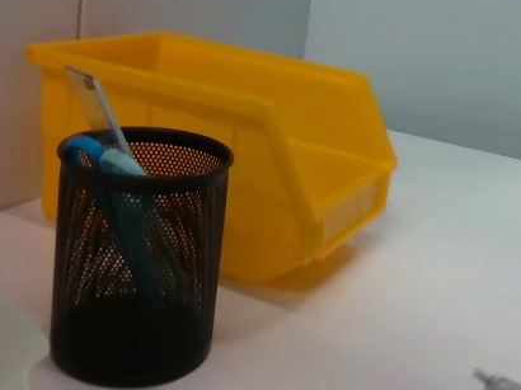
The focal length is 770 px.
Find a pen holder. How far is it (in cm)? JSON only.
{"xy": [139, 238], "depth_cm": 35.1}
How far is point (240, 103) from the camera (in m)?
0.450
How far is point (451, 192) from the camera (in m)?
0.717
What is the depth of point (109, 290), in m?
0.356
